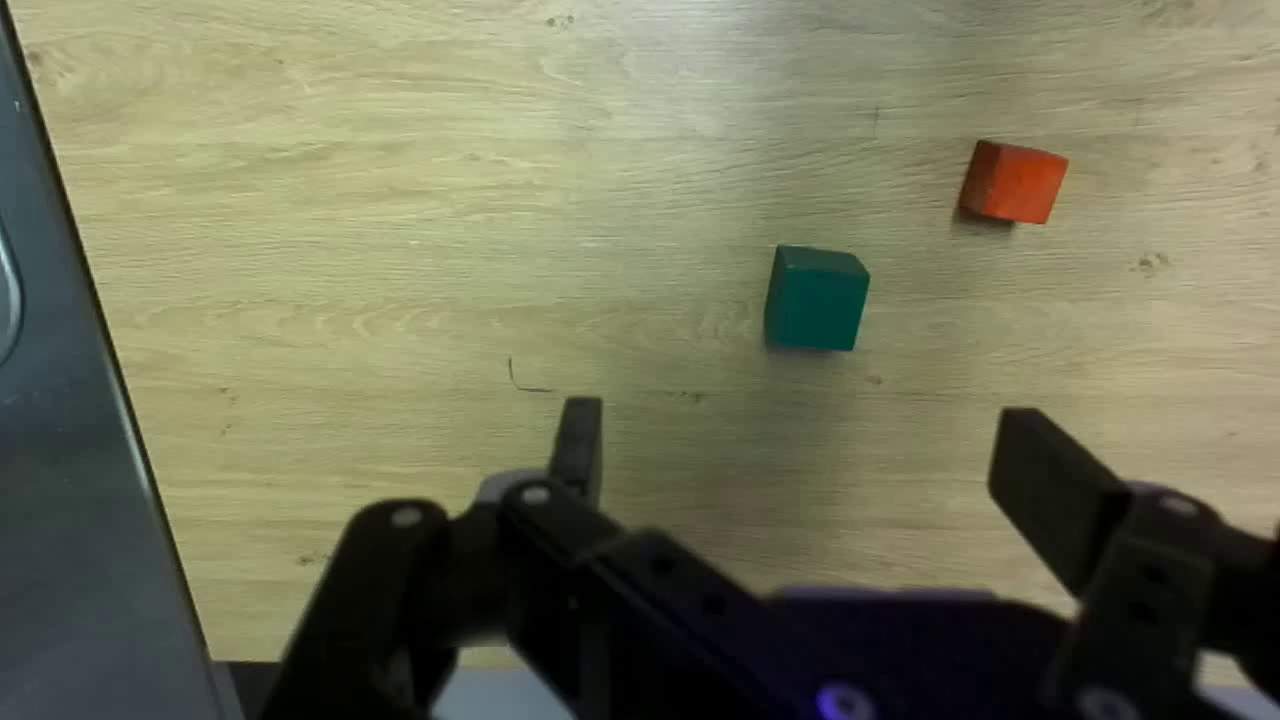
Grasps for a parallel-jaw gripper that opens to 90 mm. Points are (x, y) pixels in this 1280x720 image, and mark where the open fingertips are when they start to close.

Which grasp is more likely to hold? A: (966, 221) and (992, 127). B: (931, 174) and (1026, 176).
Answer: A

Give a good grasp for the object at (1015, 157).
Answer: [[972, 225], [1041, 133]]

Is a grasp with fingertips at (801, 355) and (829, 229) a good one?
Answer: Yes

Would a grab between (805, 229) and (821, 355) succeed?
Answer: Yes

